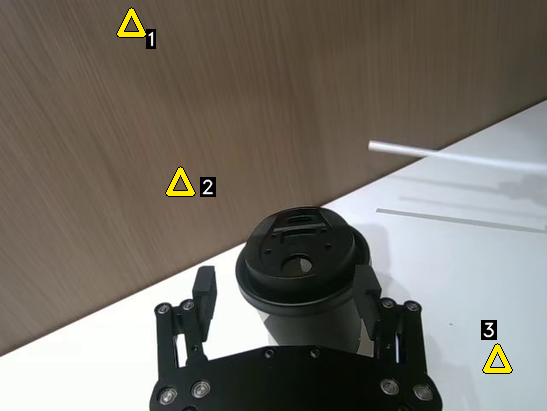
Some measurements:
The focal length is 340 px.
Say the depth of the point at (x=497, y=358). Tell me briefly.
23 cm or so.
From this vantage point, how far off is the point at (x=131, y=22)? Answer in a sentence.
The camera is 29 cm from the point at (x=131, y=22).
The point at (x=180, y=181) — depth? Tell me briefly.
36 cm.
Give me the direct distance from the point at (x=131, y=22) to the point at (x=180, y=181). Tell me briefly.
About 15 cm apart.
